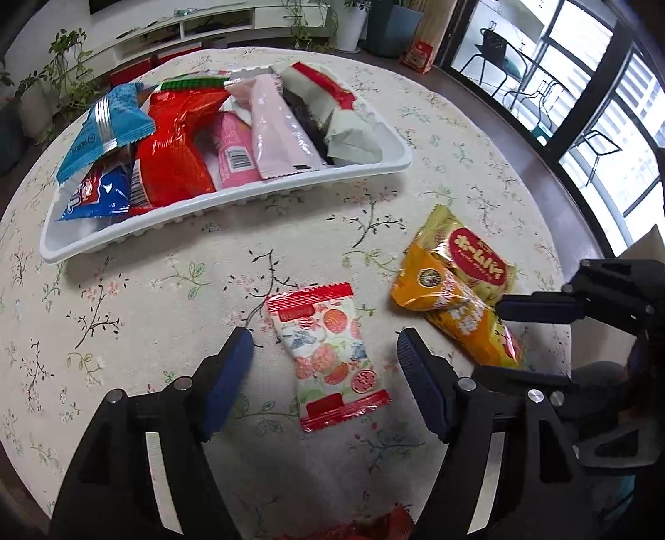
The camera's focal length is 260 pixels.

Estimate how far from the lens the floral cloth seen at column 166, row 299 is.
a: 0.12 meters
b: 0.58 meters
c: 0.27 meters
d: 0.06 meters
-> a
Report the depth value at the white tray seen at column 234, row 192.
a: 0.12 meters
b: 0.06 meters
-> a
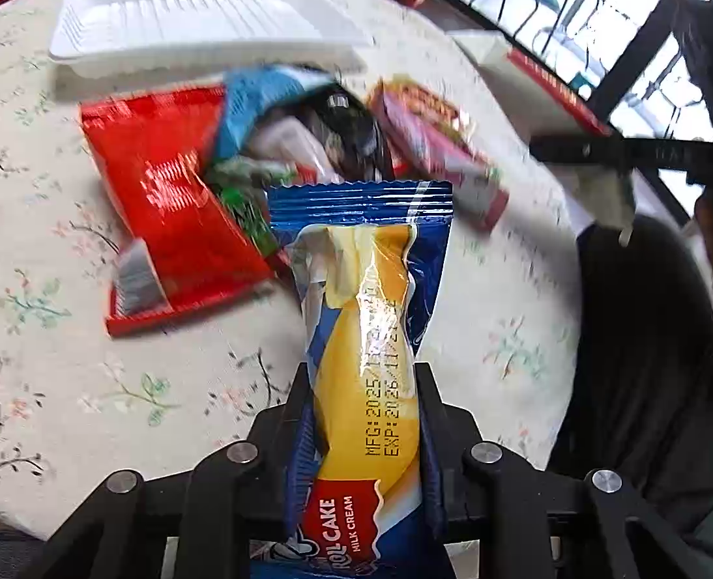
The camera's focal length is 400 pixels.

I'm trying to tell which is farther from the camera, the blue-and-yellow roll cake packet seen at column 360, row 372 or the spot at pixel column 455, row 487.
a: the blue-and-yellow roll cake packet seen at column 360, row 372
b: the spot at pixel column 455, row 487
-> a
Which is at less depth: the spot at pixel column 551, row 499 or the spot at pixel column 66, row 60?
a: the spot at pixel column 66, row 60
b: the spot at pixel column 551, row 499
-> b
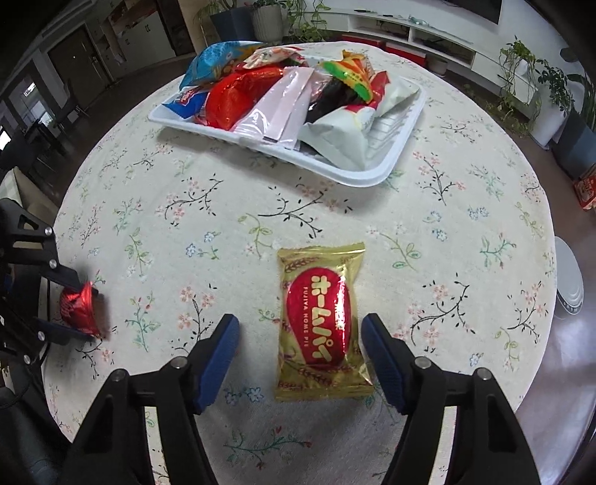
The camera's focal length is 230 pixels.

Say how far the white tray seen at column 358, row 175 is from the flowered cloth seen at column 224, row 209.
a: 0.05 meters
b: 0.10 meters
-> b
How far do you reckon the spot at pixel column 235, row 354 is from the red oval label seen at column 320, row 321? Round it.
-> 0.05 meters
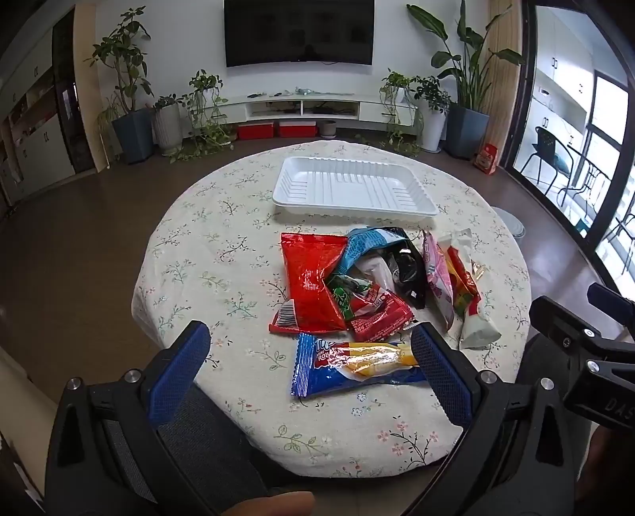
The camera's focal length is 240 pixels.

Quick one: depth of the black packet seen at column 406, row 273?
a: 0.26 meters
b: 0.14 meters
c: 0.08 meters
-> a
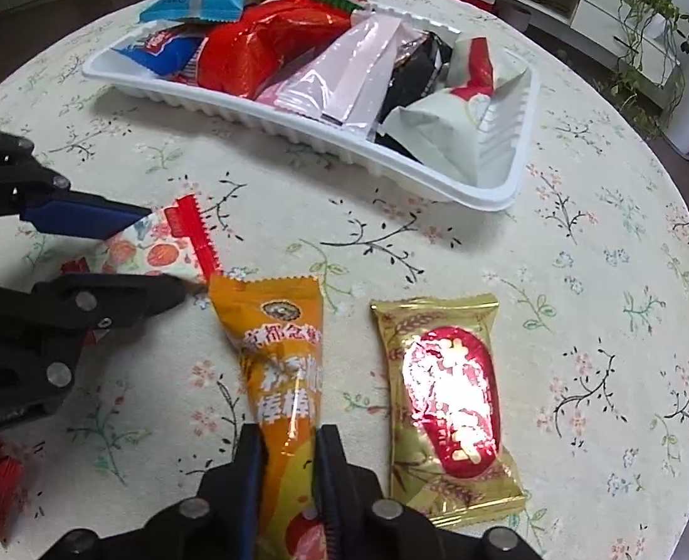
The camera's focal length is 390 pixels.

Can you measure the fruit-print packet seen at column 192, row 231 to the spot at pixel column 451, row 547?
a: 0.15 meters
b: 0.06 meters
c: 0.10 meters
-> a
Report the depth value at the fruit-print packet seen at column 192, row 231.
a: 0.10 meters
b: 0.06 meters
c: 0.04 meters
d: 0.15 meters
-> d
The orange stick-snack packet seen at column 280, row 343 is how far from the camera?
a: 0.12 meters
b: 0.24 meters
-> a
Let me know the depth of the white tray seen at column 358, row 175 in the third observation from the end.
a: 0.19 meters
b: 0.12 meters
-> b
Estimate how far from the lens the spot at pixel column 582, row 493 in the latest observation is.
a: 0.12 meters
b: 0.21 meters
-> a
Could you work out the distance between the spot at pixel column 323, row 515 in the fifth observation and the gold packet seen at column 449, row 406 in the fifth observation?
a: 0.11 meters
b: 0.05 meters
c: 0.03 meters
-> b
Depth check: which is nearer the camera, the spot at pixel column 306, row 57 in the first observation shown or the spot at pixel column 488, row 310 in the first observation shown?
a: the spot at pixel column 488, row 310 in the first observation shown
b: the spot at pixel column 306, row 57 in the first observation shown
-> a
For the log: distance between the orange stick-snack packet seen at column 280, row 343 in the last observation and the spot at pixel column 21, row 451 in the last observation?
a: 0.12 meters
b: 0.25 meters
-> a
